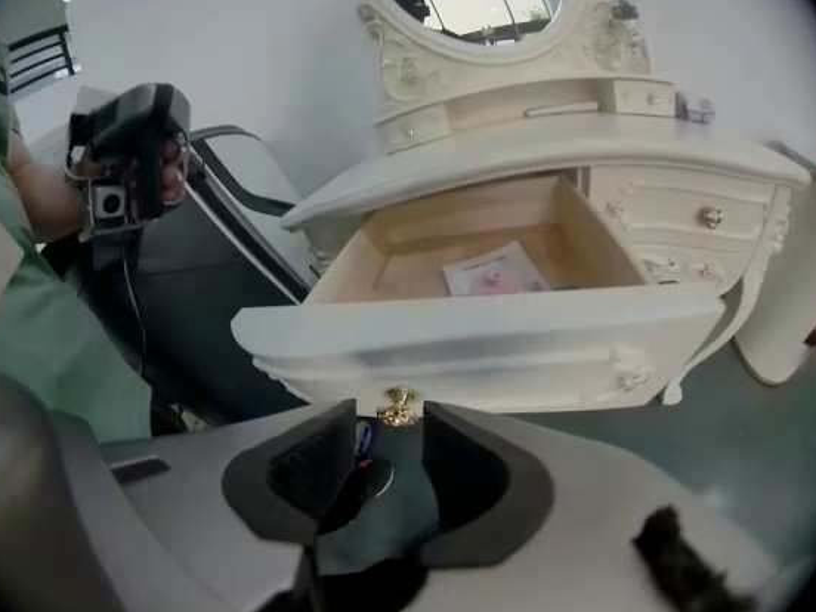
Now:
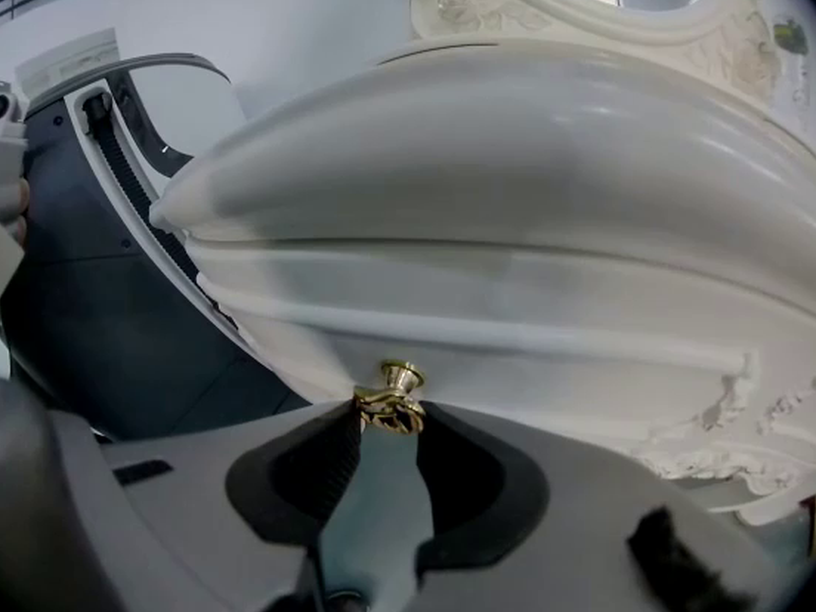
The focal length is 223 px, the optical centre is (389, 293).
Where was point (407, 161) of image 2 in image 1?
[435, 178]
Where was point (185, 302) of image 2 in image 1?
[278, 291]
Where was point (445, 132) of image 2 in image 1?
[440, 172]
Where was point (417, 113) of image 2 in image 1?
[435, 170]
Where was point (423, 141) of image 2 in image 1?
[437, 174]
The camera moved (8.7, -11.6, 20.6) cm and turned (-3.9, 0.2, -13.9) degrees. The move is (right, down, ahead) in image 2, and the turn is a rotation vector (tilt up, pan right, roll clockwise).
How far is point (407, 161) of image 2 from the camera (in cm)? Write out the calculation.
In image 1: (435, 178)
Lens distortion: too large to triangulate
Depth by eye ≈ 5.1 cm
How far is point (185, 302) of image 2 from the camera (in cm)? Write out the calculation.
In image 1: (278, 291)
Lens distortion: too large to triangulate
Depth by eye ≈ 30.6 cm
